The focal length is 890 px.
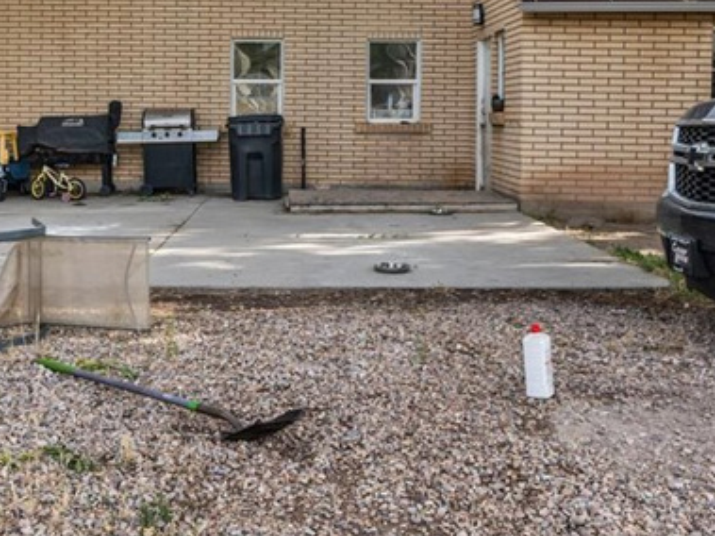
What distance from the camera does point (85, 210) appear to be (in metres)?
10.6

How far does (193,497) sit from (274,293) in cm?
307

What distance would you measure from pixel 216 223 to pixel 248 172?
251cm

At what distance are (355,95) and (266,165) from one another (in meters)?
1.77

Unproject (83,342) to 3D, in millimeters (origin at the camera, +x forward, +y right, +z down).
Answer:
(4748, -1426, 366)

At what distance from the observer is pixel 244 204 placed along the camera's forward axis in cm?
1129

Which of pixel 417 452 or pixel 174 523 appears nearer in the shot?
pixel 174 523

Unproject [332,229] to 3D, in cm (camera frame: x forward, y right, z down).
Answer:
(892, -24, -42)

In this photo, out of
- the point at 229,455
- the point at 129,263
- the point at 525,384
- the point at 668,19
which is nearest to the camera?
the point at 229,455

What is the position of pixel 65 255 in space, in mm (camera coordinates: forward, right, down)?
(4902, -1594, -87)

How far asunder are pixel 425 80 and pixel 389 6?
3.83 feet

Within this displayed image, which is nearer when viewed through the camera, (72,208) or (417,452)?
(417,452)

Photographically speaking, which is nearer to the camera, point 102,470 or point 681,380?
point 102,470

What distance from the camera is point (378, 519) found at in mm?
2789

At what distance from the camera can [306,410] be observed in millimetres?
3687

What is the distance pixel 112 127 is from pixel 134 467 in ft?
31.4

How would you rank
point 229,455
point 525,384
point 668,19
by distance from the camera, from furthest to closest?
1. point 668,19
2. point 525,384
3. point 229,455

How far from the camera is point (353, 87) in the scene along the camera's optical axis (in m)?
12.5

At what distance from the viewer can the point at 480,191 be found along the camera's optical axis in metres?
11.3

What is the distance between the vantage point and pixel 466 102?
40.8 feet

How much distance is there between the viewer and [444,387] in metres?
3.98

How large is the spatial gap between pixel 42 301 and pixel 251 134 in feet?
22.7

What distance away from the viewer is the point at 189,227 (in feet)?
29.6
